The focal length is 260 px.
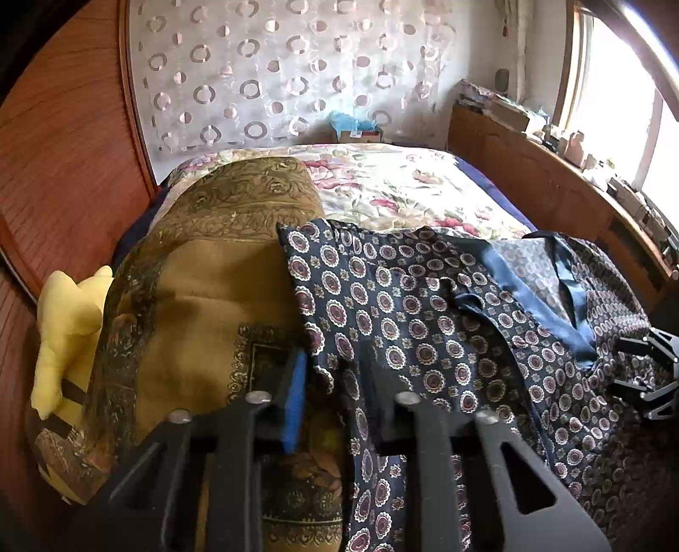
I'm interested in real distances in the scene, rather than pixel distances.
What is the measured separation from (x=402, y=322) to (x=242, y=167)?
7.29 inches

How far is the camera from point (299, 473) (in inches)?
3.04

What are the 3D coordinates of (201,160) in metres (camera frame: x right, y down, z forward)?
(-0.579, -0.553, 0.956)

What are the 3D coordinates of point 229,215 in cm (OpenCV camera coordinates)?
(-7.3, -4.9, 17.1)

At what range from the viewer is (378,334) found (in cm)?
15.5

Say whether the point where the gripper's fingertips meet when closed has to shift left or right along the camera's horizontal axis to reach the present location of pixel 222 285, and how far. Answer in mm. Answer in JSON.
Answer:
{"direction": "left", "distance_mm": 58}

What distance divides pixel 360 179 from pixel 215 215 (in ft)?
2.774

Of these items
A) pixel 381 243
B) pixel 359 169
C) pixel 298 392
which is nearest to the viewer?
pixel 298 392

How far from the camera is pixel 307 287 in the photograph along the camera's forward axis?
0.417 feet

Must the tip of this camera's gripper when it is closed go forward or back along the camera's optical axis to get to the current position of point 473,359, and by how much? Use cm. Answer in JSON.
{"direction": "forward", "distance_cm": 2.8}

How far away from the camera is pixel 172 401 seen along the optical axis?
3.67 inches

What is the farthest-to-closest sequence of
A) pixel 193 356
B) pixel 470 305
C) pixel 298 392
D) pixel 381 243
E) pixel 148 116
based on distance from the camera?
pixel 148 116 > pixel 381 243 > pixel 470 305 > pixel 193 356 > pixel 298 392

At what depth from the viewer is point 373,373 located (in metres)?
0.089

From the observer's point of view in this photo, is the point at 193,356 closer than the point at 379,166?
Yes

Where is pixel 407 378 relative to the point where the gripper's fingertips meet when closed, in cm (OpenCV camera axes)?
(4.6, 2.2, 1.8)

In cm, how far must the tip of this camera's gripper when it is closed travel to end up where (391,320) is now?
5.7

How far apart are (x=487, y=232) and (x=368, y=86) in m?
1.453

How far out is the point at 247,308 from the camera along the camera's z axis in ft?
0.407

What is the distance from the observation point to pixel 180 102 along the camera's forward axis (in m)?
1.225

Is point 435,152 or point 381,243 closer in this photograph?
point 381,243

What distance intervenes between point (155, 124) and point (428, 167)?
180.0 centimetres

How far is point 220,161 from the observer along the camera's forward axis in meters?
0.960

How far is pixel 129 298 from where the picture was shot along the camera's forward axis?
13.6 cm

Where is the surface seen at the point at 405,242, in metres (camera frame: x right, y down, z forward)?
(0.068, -0.040, 0.236)

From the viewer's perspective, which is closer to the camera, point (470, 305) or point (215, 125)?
point (470, 305)

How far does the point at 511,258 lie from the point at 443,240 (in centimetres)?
8.3

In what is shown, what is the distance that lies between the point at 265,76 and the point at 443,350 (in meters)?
1.867
